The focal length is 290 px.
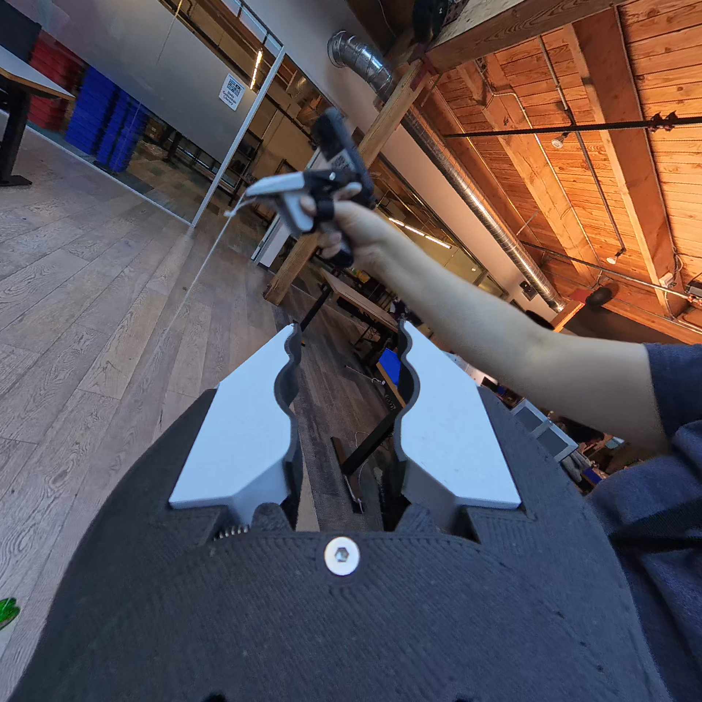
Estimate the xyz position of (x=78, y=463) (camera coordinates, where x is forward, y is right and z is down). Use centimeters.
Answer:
(105.4, -97.5, 40.4)

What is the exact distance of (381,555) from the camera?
0.050m

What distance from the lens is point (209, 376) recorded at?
1.870 metres

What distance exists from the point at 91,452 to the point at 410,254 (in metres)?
1.373

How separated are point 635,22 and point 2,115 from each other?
5.584 meters

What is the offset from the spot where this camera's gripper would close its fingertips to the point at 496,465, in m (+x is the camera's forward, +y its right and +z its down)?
(-0.084, 0.035, 0.041)

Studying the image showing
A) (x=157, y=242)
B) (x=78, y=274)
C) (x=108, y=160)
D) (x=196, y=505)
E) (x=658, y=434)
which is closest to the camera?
(x=196, y=505)

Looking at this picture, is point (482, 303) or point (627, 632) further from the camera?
point (482, 303)

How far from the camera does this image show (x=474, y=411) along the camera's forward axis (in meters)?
0.083

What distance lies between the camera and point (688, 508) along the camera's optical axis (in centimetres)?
22.0

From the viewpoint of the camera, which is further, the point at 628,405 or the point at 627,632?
the point at 628,405

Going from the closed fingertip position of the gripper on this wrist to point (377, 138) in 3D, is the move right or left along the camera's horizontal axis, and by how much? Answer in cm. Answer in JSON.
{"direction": "right", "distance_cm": 27.7}

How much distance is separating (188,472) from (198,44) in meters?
4.908

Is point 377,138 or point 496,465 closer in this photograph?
point 496,465

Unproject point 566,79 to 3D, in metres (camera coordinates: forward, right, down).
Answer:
(2.679, 1.957, -2.469)

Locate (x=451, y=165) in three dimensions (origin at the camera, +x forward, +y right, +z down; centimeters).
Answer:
(380.3, 130.1, -239.2)

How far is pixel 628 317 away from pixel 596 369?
6.234 metres

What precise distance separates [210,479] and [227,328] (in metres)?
2.614

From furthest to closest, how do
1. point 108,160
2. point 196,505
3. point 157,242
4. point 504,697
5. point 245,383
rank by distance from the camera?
point 108,160 → point 157,242 → point 245,383 → point 196,505 → point 504,697

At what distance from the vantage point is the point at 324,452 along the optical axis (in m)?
1.999

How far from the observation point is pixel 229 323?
2583mm

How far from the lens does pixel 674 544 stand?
211 millimetres

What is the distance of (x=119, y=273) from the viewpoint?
2.112 meters

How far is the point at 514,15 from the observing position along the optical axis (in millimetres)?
1876

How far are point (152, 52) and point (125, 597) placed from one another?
195.45 inches

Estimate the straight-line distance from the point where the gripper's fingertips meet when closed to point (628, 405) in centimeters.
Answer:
35.0

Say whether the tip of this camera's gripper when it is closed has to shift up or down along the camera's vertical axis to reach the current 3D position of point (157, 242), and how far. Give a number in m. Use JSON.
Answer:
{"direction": "up", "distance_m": 1.070}
